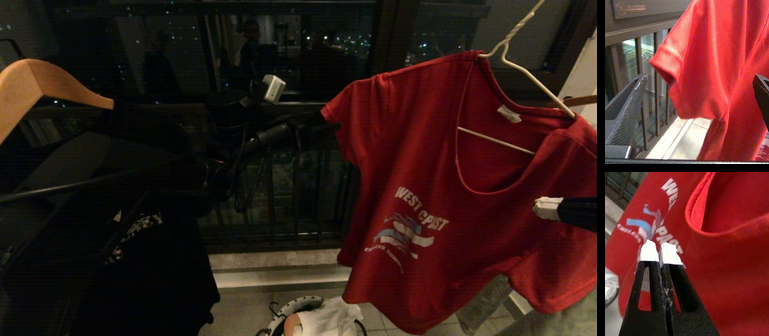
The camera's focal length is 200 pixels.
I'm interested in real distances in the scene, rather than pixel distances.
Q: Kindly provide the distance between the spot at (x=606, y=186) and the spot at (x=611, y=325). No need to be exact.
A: 79 cm
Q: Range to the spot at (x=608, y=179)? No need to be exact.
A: 107 cm
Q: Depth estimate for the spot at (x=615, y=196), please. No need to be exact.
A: 110 cm
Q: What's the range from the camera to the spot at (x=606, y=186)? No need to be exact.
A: 110 cm
